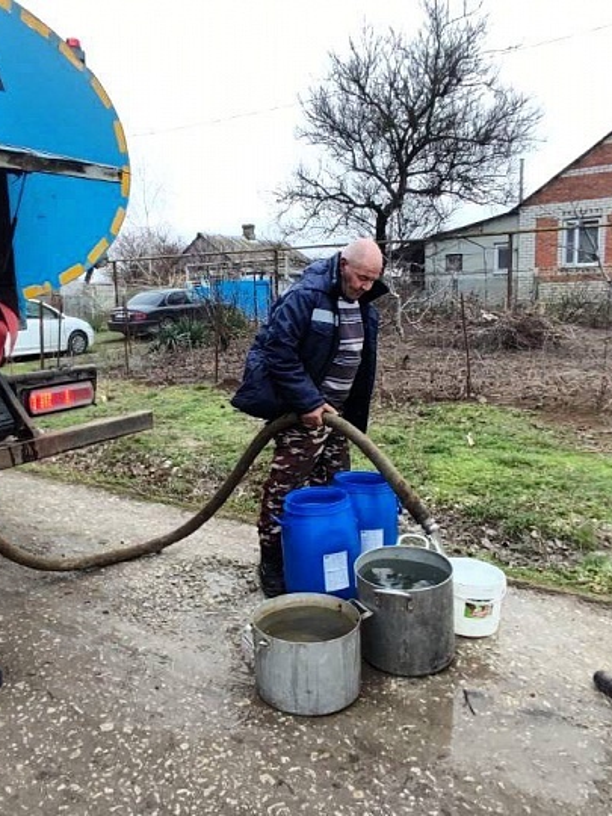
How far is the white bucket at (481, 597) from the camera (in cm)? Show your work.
Opposite edges: (477, 558), (477, 638)
True size: about 33.1 cm
Size in the image = 638 - 558 = 80 px
Focal length: about 720 px
Depth = focal length * true size / size in the image = 720 * 33.1 / 80 = 297.9 cm
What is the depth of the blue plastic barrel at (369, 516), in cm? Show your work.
Opposite edges: (356, 470), (386, 545)
True size: about 36.8 cm
Size in the image = sqrt((386 - 356)^2 + (545 - 470)^2) = 81 px
Depth = focal length * true size / size in the image = 720 * 36.8 / 81 = 327.1 cm
